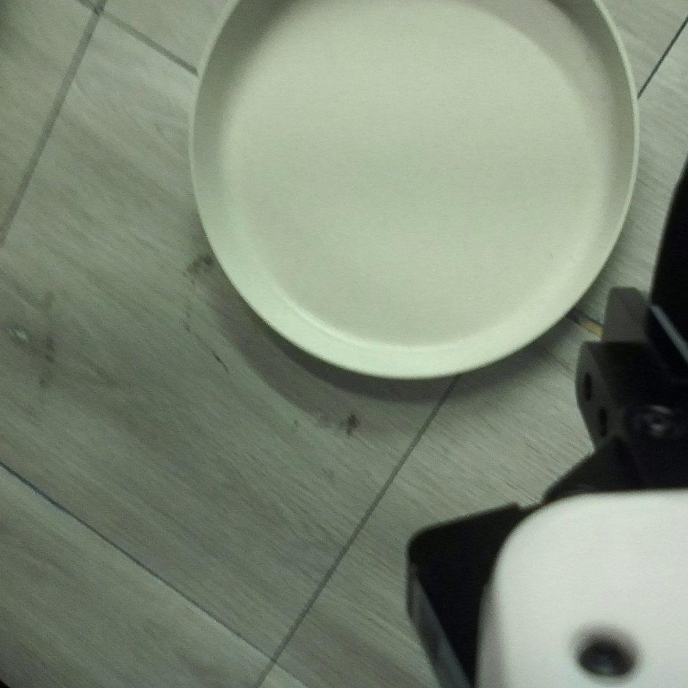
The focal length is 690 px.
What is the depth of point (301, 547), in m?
0.46
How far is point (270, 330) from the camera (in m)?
0.44
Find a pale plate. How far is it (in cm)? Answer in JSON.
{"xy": [415, 125], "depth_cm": 39.7}
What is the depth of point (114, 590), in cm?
50.5
